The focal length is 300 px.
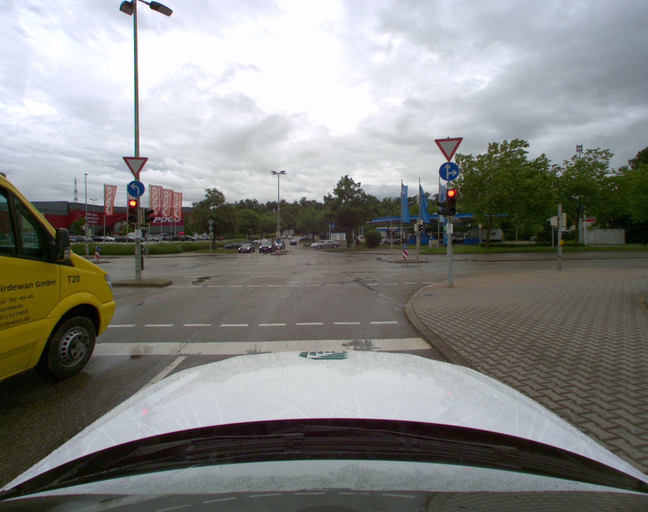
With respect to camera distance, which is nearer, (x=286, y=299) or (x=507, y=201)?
(x=286, y=299)

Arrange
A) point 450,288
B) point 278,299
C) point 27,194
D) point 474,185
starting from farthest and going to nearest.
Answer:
point 474,185 > point 450,288 > point 278,299 > point 27,194

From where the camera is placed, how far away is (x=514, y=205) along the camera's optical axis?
32.5 meters

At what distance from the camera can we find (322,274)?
14.0m

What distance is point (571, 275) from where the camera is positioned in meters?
11.2

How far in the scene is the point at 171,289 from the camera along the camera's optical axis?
9709 millimetres

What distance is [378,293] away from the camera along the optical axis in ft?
29.3

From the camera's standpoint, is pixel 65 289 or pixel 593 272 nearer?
pixel 65 289

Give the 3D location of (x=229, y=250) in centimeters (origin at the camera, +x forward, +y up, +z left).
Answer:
(4661, 93, 1504)

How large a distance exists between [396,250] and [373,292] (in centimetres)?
3122

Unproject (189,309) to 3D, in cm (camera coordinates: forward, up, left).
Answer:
(685, -120, 311)

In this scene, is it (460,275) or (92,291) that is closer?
(92,291)

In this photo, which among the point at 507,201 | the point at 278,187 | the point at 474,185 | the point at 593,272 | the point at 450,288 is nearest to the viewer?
the point at 450,288

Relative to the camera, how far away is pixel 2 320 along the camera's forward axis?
2.60 meters

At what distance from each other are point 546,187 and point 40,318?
43.0 metres

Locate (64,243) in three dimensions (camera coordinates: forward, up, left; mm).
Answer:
(3202, 139, 2865)

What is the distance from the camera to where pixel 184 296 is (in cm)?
842

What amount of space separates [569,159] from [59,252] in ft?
162

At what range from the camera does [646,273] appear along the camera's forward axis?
462 inches

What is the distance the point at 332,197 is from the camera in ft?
144

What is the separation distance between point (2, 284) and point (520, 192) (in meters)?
36.0

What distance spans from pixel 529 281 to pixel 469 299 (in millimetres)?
4180

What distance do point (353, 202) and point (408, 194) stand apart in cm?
884
